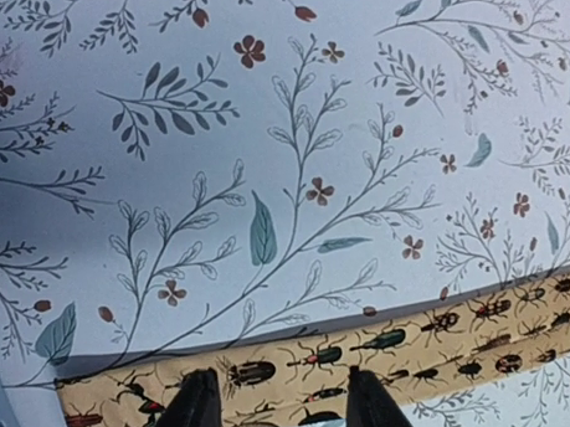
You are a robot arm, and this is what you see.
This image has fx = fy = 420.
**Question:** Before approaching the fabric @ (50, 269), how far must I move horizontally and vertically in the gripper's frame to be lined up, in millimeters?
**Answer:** Move the gripper 107 millimeters to the left and 26 millimeters down.

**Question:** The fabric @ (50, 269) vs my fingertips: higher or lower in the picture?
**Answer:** In the picture, the fabric @ (50, 269) appears higher than the fingertips.

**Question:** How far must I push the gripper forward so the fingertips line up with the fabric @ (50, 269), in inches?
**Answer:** The fabric @ (50, 269): 2.9 inches.

